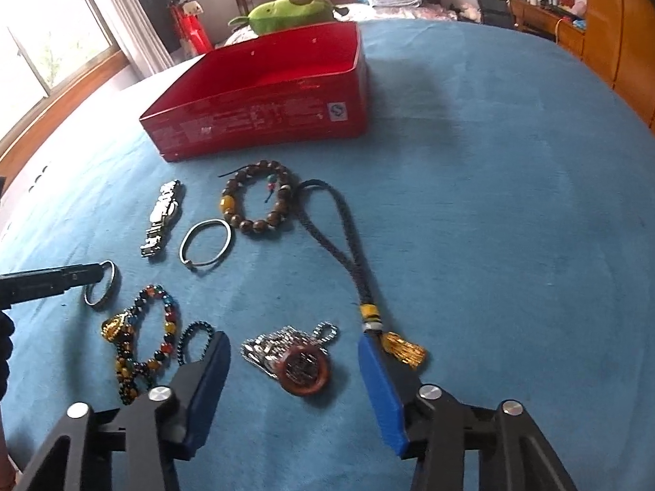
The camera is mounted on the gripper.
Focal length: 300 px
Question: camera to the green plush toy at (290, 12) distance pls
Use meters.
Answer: 0.439

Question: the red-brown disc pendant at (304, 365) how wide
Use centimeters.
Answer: 3.0

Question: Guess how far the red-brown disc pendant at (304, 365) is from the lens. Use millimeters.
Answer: 155

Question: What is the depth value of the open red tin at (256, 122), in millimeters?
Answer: 262

